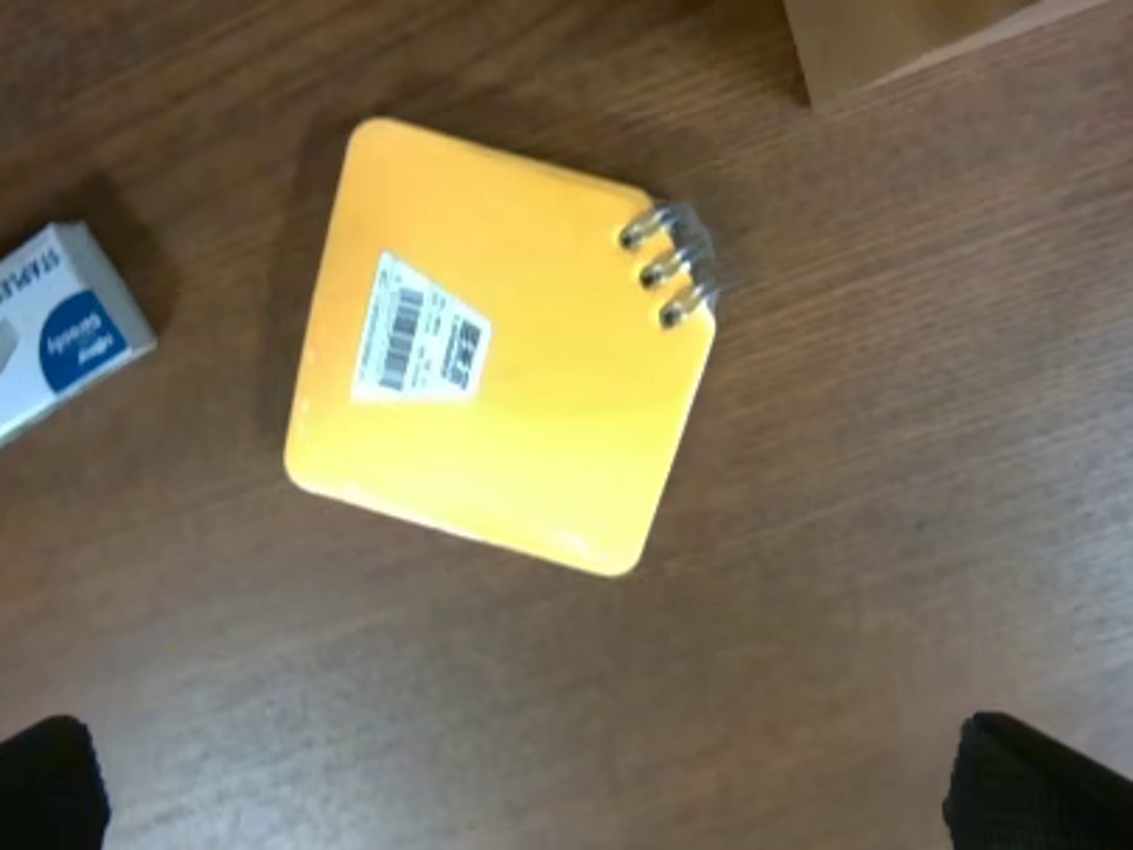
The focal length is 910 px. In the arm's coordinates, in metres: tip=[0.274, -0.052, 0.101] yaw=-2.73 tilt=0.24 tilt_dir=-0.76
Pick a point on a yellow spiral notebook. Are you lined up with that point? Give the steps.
Yellow spiral notebook: at (514, 324)
Where the gripper would land: (580, 492)
Gap right in the picture ≈ -0.013 m
Gap up in the picture ≈ 0.035 m
Picture right, in the arm's axes = (cos(yaw), sin(yaw)) = (cos(-2.73), sin(-2.73)) = (-0.916, -0.400)
Picture up, in the arm's axes = (-sin(yaw), cos(yaw)) = (0.400, -0.916)
Move = gap right · picture right + gap up · picture up = -0.013 · (-0.916, -0.400) + 0.035 · (0.400, -0.916) = (0.026, -0.027) m
New position = tip + move = (0.274, -0.052) + (0.026, -0.027) = (0.300, -0.079) m
Distance to move = √(0.026² + (-0.027)²) = 0.037 m
Lined up (within 0.02 m)? 0.037 ≥ 0.02, so no
